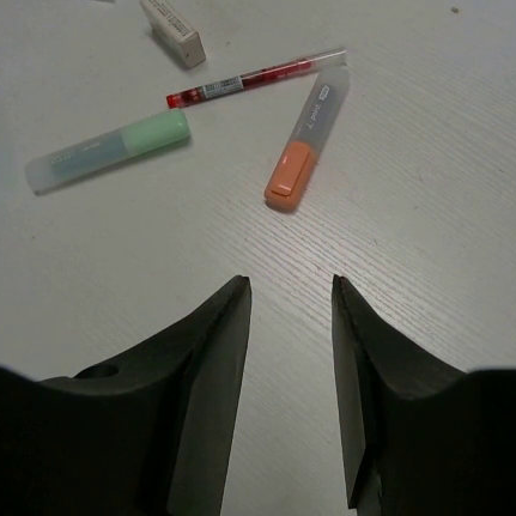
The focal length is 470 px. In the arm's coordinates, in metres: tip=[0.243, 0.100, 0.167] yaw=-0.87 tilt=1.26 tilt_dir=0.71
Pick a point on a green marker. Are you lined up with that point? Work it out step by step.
Green marker: pixel (162, 129)
Going straight down, the gripper lands at: (303, 353)
Error right in the image ~ -0.101 m
Error up in the image ~ 0.150 m
Image right, in the arm's axes = (cos(yaw), sin(yaw)) = (cos(-0.87), sin(-0.87)) = (0.645, -0.764)
Image up, in the arm's axes = (-sin(yaw), cos(yaw)) = (0.764, 0.645)
Move = error right * image right + error up * image up = -0.101 * (0.645, -0.764) + 0.150 * (0.764, 0.645) = (0.049, 0.174) m
Goal = tip + move = (0.243, 0.100) + (0.049, 0.174) = (0.292, 0.274) m
Distance to move = sqrt(0.049**2 + 0.174**2) = 0.181 m
Lined up (within 0.02 m)? 0.181 >= 0.02, so no
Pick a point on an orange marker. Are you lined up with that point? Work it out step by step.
Orange marker: pixel (311, 132)
Going straight down, the gripper lands at: (303, 353)
Error right in the image ~ 0.004 m
Error up in the image ~ 0.149 m
Image right, in the arm's axes = (cos(yaw), sin(yaw)) = (cos(-0.87), sin(-0.87)) = (0.645, -0.764)
Image up, in the arm's axes = (-sin(yaw), cos(yaw)) = (0.764, 0.645)
Move = error right * image right + error up * image up = 0.004 * (0.645, -0.764) + 0.149 * (0.764, 0.645) = (0.116, 0.093) m
Goal = tip + move = (0.243, 0.100) + (0.116, 0.093) = (0.359, 0.193) m
Distance to move = sqrt(0.116**2 + 0.093**2) = 0.149 m
Lined up (within 0.02 m)? 0.149 >= 0.02, so no
